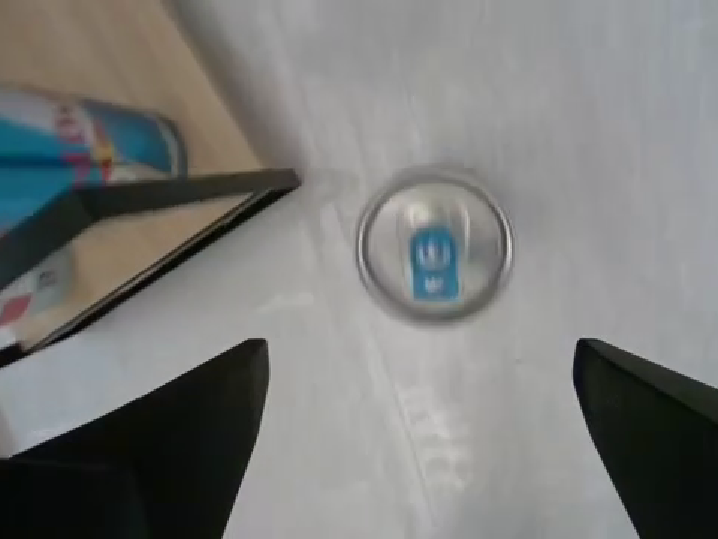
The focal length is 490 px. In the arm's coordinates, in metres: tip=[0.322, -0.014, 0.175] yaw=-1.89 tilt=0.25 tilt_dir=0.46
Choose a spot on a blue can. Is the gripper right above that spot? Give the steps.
Blue can: at (434, 256)
Going straight down, the gripper lands at: (445, 254)
Offset right in the picture ≈ -0.007 m
Offset up in the picture ≈ -0.001 m
Picture right, in the arm's axes = (cos(yaw), sin(yaw)) = (cos(-1.89), sin(-1.89)) = (-0.314, -0.949)
Picture up, in the arm's axes = (-sin(yaw), cos(yaw)) = (0.949, -0.314)
Move = offset right × picture right + offset up × picture up = -0.007 × (-0.314, -0.949) + (-0.001) × (0.949, -0.314) = (0.001, 0.007) m
Goal = tip + move = (0.322, -0.014) + (0.001, 0.007) = (0.323, -0.007) m
Distance to move = √(0.001² + 0.007²) = 0.007 m
Lined up (within 0.02 m)? 0.007 < 0.02, so yes
